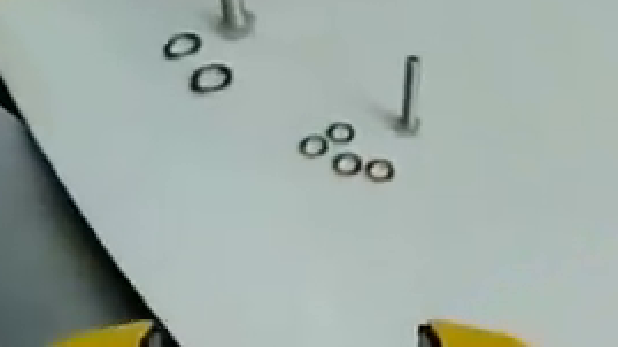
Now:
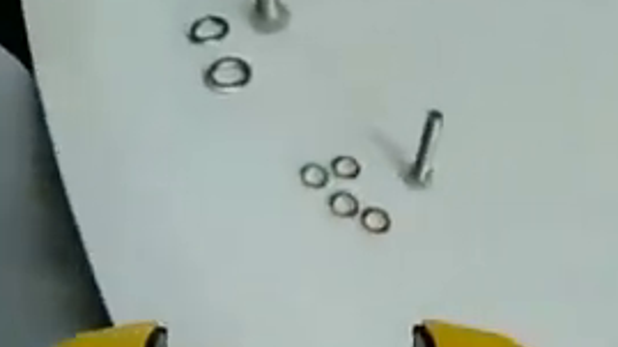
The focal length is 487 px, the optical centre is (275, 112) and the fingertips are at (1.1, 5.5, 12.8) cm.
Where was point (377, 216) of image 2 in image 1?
[380, 166]
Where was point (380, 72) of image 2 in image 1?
[350, 50]
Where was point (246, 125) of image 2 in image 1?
[236, 118]
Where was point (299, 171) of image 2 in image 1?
[299, 145]
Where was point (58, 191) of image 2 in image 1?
[73, 218]
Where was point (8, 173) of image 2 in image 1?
[20, 209]
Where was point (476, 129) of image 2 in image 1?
[449, 79]
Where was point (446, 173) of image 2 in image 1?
[431, 119]
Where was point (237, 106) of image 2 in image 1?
[224, 105]
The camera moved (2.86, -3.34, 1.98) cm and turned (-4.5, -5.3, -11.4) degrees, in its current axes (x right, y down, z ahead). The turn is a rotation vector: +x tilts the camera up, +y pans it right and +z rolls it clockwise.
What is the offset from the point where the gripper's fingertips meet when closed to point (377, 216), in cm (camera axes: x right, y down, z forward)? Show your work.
Match in image 1: (380, 166)
Lens distortion: small
Corrected for the turn = (380, 166) rotated by (4.5, 5.3, 11.4) degrees = (418, 153)
Parallax in y = 153 - 216 = -63 px
Pixels from centre = 153 - 112 = 41 px
Depth = (focal length * move down - pixels from centre * move ahead) / parallax = (487 * (-3.34) - 41 * 1.98) / (-63) = (-1626.58 - 81.18) / (-63) = -1707.76 / (-63) = 27.1 cm
Right of the camera ~ 5.9 cm
Down from the camera ~ 6.0 cm
From the fingertips = (right, down, depth) - fingertips = (5.9, 6.0, 27.1) - (1.1, 5.5, 12.8) = (4.8, 0.5, 14.3) cm
Would closing now pinch that exact spot? no
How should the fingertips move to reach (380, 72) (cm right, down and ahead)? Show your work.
Match in image 1: (350, 50)
Lens distortion: small
Corrected for the turn = (350, 50) rotated by (4.5, 5.3, 11.4) degrees = (413, 30)
Parallax in y = 30 - 72 = -42 px
Pixels from centre = 30 - 112 = -82 px
Depth = (focal length * move down - pixels from centre * move ahead) / parallax = (487 * (-3.34) - (-82) * 1.98) / (-42) = (-1626.58 - (-162.36)) / (-42) = -1464.22 / (-42) = 34.9 cm
Right of the camera ~ 7.7 cm
Down from the camera ~ -3.0 cm
From the fingertips = (right, down, depth) - fingertips = (7.7, -3.0, 34.9) - (1.1, 5.5, 12.8) = (6.6, -8.5, 22.1) cm
Would closing now pinch that exact spot? no
